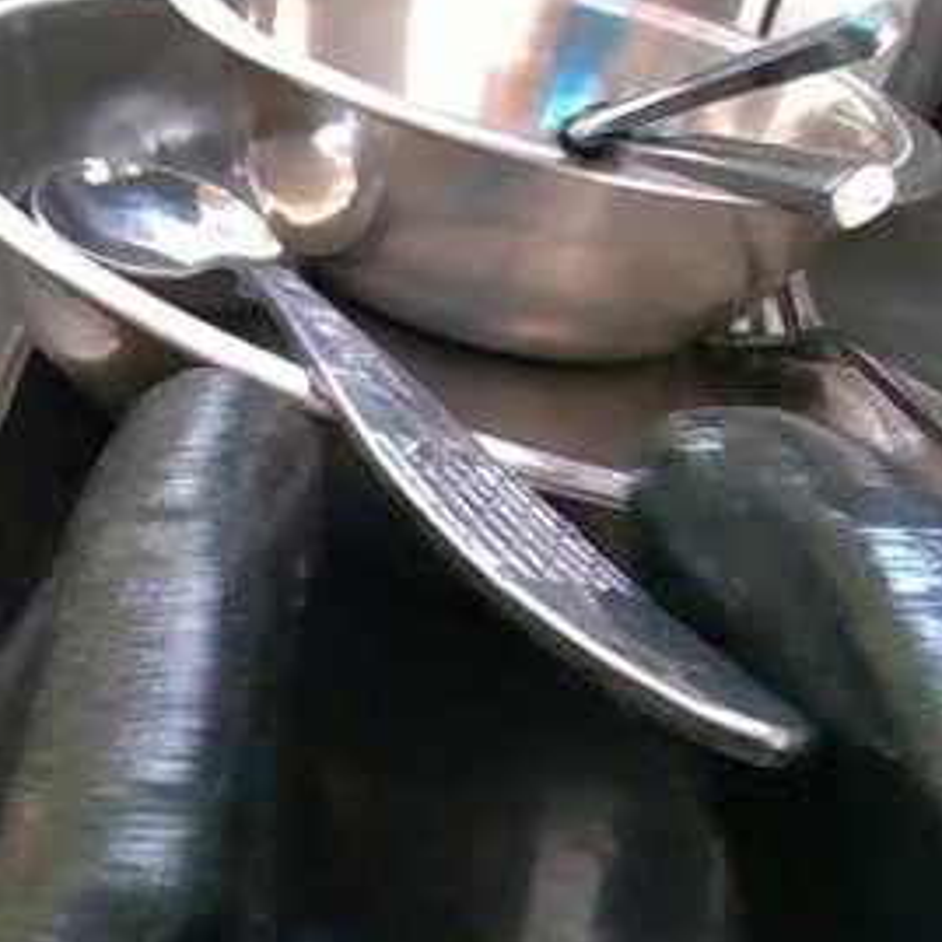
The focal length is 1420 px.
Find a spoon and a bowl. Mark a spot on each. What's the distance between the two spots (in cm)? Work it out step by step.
Spoon: pixel (155, 225), depth ≈ 20.0 cm
Bowl: pixel (435, 166), depth ≈ 18.2 cm
Offset across the image ≈ 3.8 cm
Depth offset = 20.0 − 18.2 = 1.8 cm
Total distance = √(offset across the image² + depth offset²) = √(3.8² + 1.8²) = 4.2 cm
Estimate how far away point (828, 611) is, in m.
0.073
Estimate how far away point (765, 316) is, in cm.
21.4
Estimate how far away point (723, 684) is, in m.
0.078
